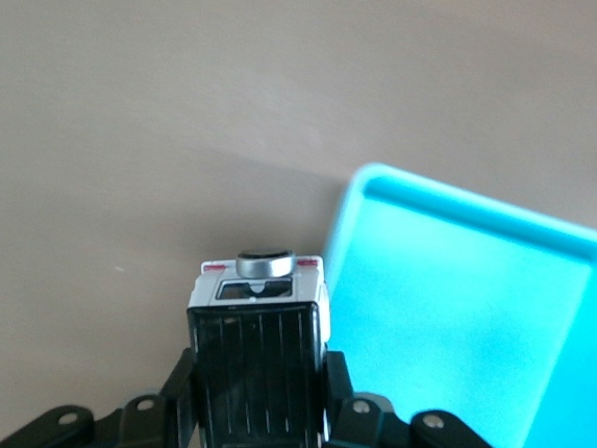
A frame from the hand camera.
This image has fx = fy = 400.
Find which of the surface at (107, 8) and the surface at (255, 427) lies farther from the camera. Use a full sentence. Between the surface at (107, 8) and the surface at (255, 427), the object deeper in the scene is the surface at (107, 8).
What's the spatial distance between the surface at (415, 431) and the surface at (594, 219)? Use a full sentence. Between the surface at (415, 431) and the surface at (594, 219), the distance is 32.4 cm.
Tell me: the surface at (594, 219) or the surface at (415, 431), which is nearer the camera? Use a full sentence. Of the two, the surface at (594, 219) and the surface at (415, 431), the one nearest the camera is the surface at (415, 431).
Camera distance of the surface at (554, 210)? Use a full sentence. The range from the camera to the surface at (554, 210) is 33.7 cm.
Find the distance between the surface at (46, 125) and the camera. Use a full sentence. The surface at (46, 125) appears at a camera distance of 31.6 cm.
